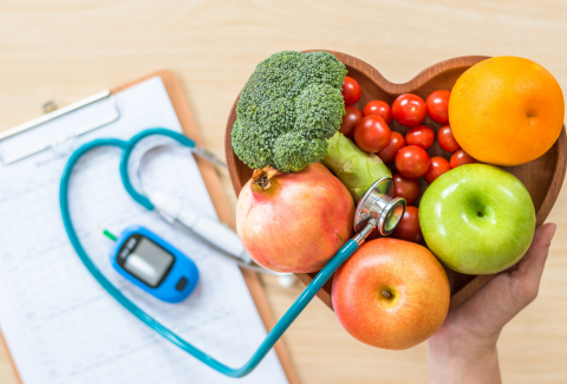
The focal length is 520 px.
camera depth of the green broccoli @ (289, 110): 35.7 cm
the pomegranate depth from viewpoint: 34.8 cm
camera proximity point (197, 253) vs the stethoscope @ (364, 225): The stethoscope @ (364, 225)
